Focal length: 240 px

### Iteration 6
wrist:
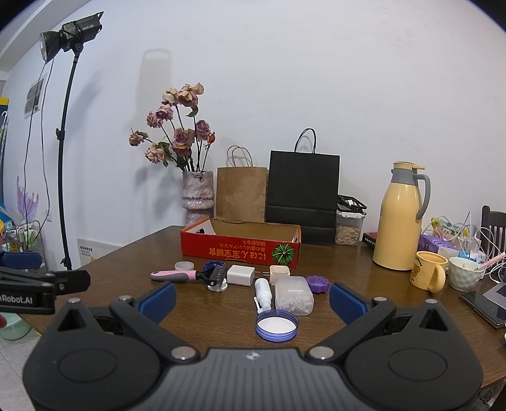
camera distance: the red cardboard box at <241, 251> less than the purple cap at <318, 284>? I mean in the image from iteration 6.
no
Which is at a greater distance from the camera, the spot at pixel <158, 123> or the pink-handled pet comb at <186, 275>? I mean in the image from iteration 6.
the spot at pixel <158, 123>

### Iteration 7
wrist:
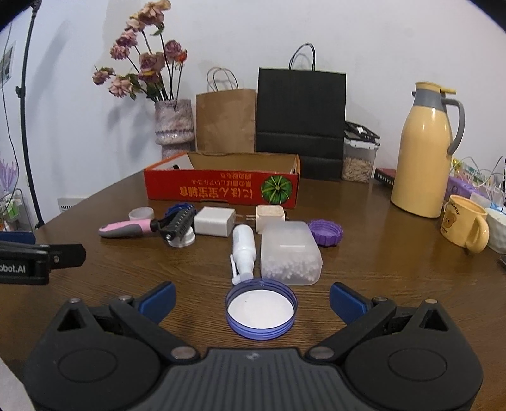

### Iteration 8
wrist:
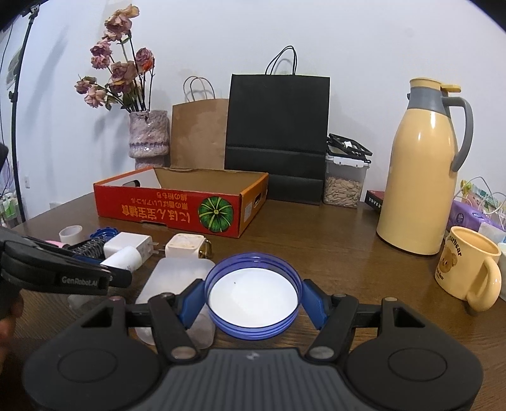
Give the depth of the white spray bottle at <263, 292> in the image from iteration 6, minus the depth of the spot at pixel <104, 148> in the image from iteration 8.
-377 millimeters
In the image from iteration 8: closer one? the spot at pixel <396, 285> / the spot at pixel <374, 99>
the spot at pixel <396, 285>
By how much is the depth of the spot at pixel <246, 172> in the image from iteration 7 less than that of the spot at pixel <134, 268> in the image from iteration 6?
108 millimeters
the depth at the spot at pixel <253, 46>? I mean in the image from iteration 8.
546 millimeters
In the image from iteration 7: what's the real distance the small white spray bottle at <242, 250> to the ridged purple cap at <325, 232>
127 millimeters
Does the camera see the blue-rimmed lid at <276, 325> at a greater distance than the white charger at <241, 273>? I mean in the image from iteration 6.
no
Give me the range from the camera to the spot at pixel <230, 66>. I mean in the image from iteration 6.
843 millimeters
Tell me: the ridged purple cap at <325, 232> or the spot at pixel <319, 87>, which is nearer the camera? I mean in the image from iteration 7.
the ridged purple cap at <325, 232>
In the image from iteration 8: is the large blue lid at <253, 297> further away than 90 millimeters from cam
yes
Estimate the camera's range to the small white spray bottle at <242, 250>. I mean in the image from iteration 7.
271 millimeters
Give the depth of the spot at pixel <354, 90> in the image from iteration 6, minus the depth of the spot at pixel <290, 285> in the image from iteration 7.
532 millimeters
